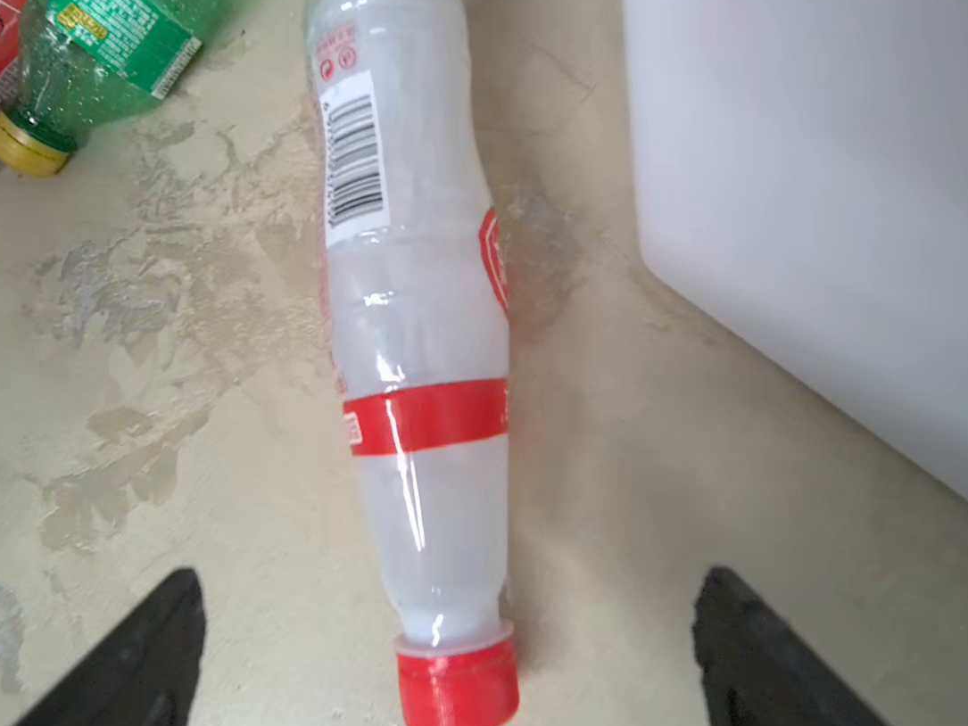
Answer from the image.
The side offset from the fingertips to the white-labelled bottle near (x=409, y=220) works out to 12 mm left.
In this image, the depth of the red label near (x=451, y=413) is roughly 154 mm.
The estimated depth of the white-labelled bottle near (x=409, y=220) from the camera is 161 mm.
